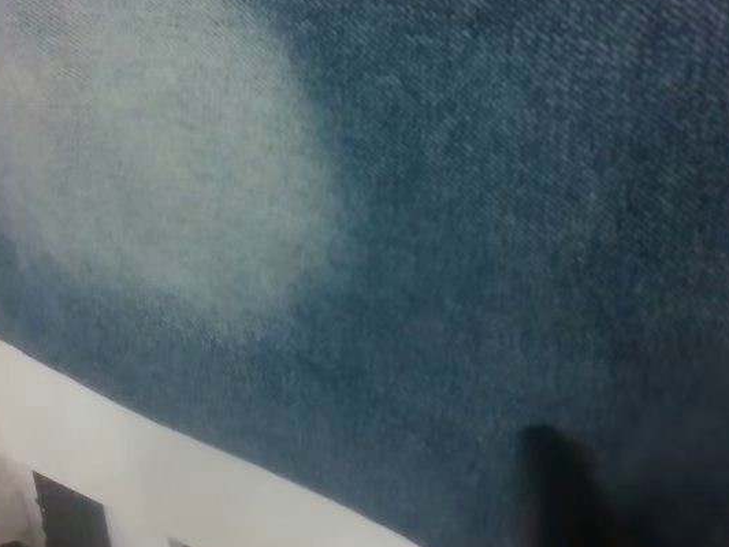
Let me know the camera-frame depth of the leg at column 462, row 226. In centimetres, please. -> Looks like 16 cm.
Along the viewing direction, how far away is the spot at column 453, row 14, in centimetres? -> Its depth is about 15 cm.
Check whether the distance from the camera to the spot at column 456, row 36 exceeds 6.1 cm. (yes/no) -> yes
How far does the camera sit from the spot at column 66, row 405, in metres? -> Estimated at 0.28 m.
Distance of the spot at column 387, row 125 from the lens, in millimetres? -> Around 161 mm.
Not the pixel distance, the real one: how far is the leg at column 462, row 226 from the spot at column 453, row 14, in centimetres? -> Approximately 4 cm.
